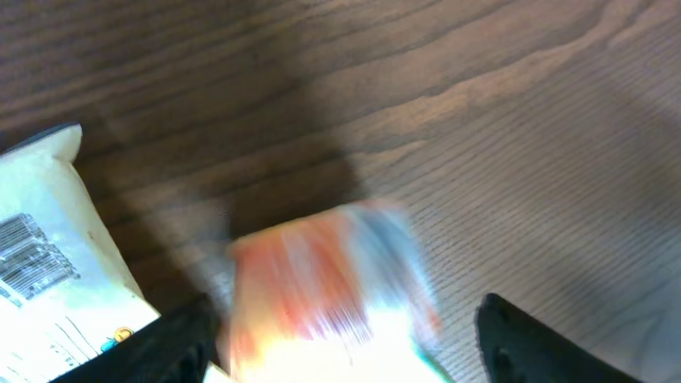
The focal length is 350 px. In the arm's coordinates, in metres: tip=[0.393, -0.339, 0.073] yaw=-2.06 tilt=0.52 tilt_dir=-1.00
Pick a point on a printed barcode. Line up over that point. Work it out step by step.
Printed barcode: pixel (36, 266)
Where the gripper would land: (299, 259)
Gap right in the image ≈ -0.086 m
Gap up in the image ≈ 0.010 m, after correcting for the viewing angle (in raw pixels, the point is below the landing spot)
Image right, in the arm's axes = (cos(yaw), sin(yaw)) = (cos(-2.06), sin(-2.06)) = (-0.470, -0.883)
Image up, in the arm's axes = (-sin(yaw), cos(yaw)) = (0.883, -0.470)
Move = gap right * image right + gap up * image up = -0.086 * (-0.470, -0.883) + 0.010 * (0.883, -0.470) = (0.049, 0.071) m
New position = tip + move = (0.393, -0.339) + (0.049, 0.071) = (0.442, -0.268) m
Length of the move = sqrt(0.049^2 + 0.071^2) = 0.086 m
Lined up before the move (within 0.02 m)? 0.086 >= 0.02, so no
